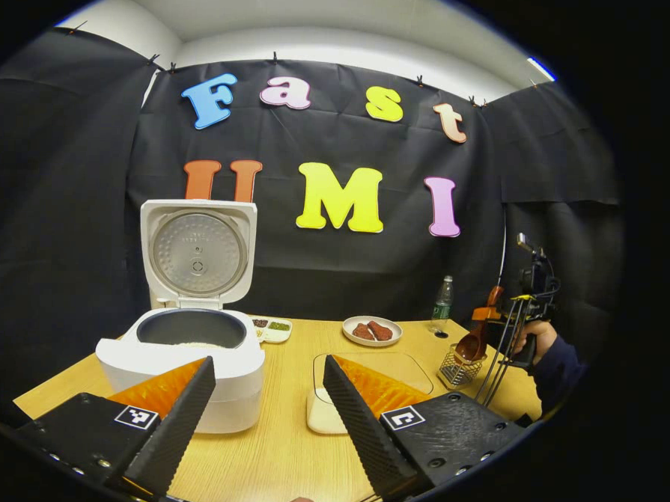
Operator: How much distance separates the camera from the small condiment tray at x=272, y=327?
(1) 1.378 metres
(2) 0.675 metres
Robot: 2
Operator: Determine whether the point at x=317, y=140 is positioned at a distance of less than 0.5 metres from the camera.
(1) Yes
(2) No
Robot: 2
